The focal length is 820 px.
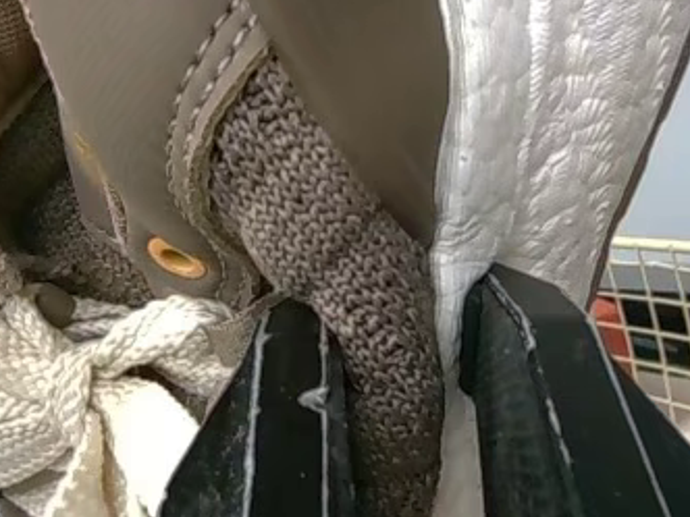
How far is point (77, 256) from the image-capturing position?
0.420ft

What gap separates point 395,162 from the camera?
0.080 m

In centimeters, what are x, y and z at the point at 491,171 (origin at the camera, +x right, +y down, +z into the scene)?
(1.5, -0.9, 8.4)

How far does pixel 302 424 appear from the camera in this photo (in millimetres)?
69

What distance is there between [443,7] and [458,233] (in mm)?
23

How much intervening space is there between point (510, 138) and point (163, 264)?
4.4 centimetres

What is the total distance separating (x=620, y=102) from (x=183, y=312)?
0.058 metres

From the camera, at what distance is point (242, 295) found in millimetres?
94

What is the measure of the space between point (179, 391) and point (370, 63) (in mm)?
55

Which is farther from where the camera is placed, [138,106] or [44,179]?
[44,179]

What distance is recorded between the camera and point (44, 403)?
117 mm

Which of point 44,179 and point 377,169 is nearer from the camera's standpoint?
point 377,169

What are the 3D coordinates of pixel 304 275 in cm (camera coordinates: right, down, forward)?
(-0.4, 0.2, 7.9)

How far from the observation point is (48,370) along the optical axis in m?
0.117

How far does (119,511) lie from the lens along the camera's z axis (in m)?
0.106

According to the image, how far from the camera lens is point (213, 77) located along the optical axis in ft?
0.238

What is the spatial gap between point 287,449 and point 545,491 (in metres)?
0.022

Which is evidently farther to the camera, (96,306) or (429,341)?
(96,306)

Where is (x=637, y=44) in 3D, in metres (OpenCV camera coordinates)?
(0.033, -0.024, 0.089)

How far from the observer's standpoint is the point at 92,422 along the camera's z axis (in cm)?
10.8

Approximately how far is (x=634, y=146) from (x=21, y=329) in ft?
0.293
